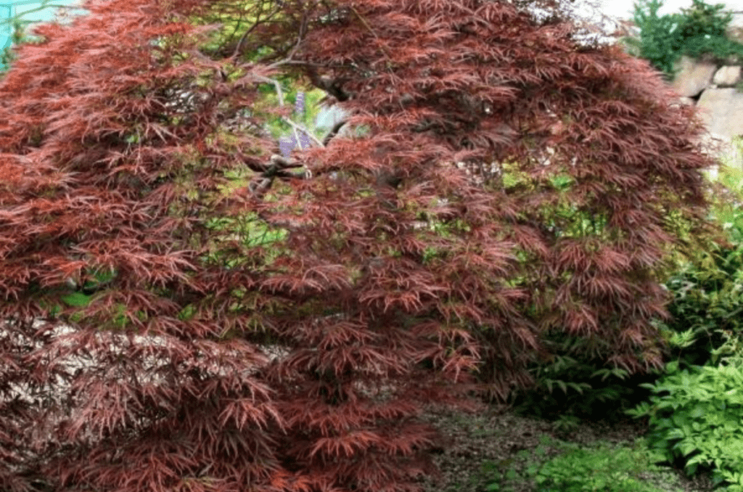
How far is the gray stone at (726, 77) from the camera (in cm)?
1085.2
